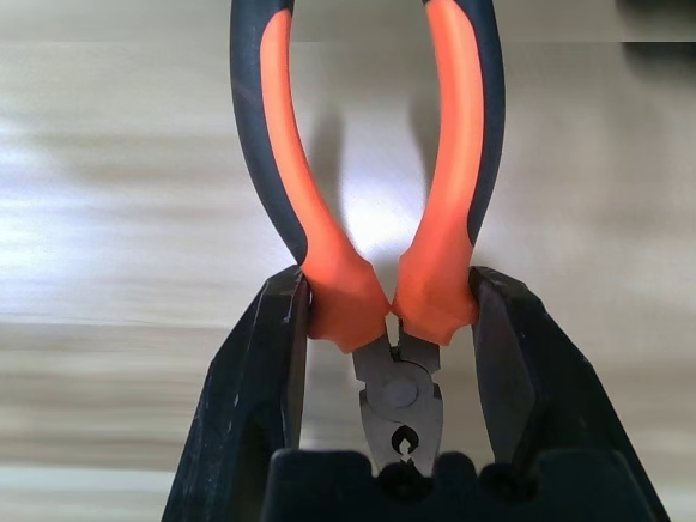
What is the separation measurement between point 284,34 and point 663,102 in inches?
6.44

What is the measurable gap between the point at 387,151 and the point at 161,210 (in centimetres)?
9.6

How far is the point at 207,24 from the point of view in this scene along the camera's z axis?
0.20 metres

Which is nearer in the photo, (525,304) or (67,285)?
(525,304)

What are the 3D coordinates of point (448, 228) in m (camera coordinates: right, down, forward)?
(0.023, -0.007, 0.107)

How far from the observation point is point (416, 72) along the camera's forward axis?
0.19 m

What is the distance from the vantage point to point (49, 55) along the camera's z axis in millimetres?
202

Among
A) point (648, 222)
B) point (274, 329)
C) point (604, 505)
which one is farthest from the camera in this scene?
point (648, 222)

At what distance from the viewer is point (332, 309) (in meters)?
0.12

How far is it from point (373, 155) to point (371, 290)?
91 mm

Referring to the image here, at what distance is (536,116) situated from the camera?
0.613 ft

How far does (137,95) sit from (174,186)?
0.04 m

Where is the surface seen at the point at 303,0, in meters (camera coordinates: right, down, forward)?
(-0.018, -0.107, 0.193)

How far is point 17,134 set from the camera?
0.661 ft

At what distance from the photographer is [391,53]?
0.19 m

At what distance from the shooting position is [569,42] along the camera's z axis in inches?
7.29

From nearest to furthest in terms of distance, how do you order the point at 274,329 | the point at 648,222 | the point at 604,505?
the point at 604,505 → the point at 274,329 → the point at 648,222

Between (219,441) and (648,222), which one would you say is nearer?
(219,441)

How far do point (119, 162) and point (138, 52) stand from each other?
0.05 meters

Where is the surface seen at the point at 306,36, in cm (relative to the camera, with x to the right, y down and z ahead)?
(-1.7, -9.2, 19.3)

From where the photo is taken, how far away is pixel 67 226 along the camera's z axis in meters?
0.20

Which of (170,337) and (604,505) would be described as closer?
(604,505)
